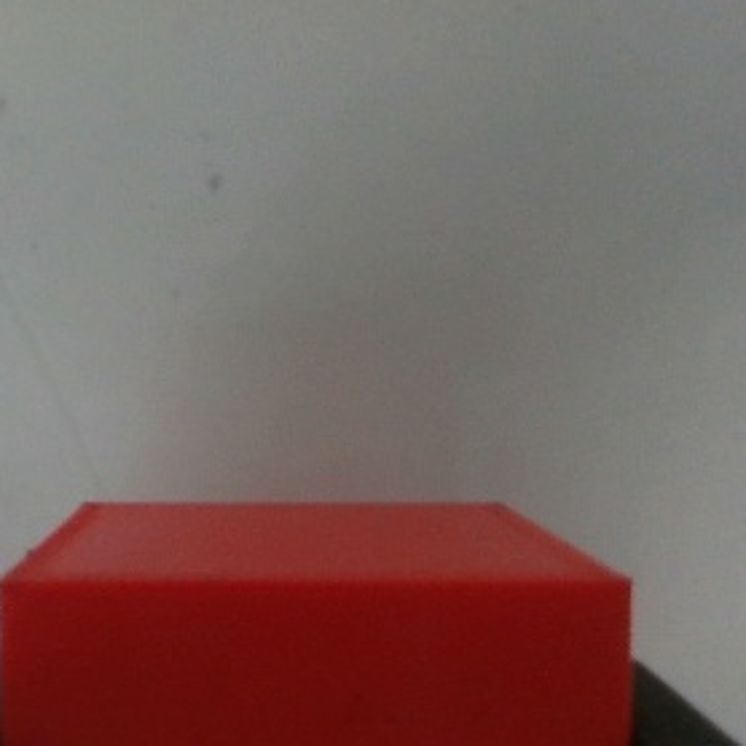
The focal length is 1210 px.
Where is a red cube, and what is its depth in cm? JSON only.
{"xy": [317, 680], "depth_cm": 9.7}
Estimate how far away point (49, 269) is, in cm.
16.5
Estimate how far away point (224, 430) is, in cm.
16.6
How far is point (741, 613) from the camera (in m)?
0.169
